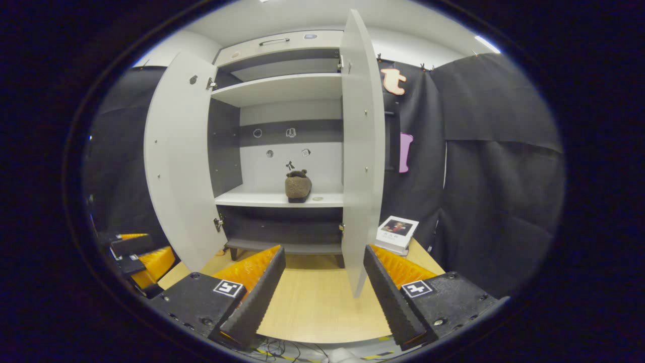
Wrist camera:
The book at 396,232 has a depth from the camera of twenty-five inches.
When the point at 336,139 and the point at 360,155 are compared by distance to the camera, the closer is the point at 360,155.
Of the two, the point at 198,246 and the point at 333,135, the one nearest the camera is the point at 198,246.
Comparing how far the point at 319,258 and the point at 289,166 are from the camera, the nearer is the point at 319,258.
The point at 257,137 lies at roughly twenty-seven inches from the camera.
